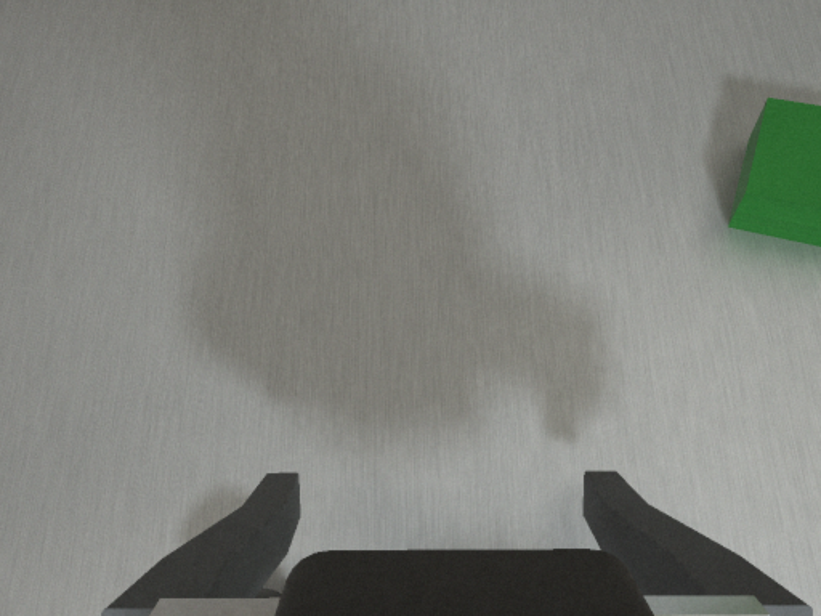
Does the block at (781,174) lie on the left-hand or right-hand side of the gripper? right
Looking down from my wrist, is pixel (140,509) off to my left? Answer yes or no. yes
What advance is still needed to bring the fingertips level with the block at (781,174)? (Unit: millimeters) 43 mm
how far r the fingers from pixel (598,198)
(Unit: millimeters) 120 mm
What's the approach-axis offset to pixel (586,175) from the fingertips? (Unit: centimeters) 8.0 cm
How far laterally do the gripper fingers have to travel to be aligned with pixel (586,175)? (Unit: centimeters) right 5.4 cm
